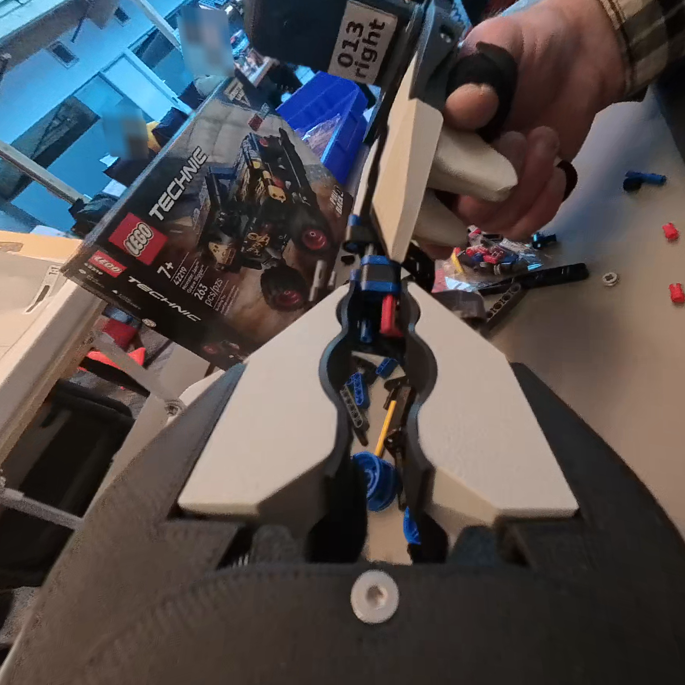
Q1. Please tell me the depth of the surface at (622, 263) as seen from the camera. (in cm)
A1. 21 cm

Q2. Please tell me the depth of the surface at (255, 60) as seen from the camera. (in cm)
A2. 287 cm

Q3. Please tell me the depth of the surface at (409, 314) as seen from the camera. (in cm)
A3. 11 cm

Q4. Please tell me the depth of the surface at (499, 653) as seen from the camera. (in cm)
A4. 4 cm

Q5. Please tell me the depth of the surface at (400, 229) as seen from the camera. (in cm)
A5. 14 cm

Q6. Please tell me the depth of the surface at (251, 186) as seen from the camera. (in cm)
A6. 38 cm

